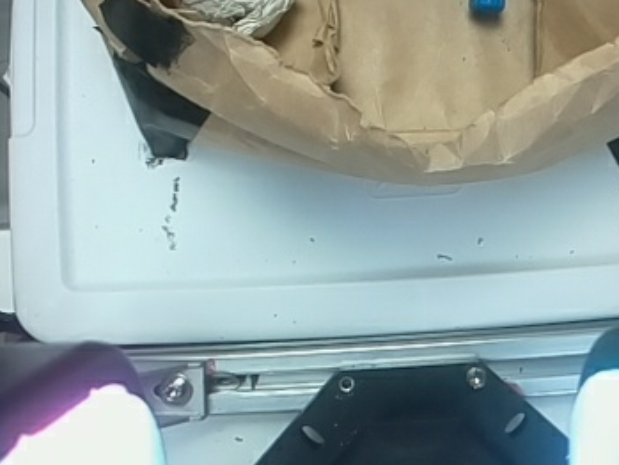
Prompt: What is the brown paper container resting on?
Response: A white plastic surface

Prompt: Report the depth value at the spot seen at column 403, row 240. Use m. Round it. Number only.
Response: 0.29

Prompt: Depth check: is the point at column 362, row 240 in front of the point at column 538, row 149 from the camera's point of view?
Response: nope

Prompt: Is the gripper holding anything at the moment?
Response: No, the gripper does not appear to be holding anything.

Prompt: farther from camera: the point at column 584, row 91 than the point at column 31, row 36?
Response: nope

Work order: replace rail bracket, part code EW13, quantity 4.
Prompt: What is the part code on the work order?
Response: The part code is EW13.

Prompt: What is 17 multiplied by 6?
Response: 17 multiplied by 6 is 102.

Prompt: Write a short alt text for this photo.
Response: A robot's camera looks down at an open brown paper container taped to a white surface.

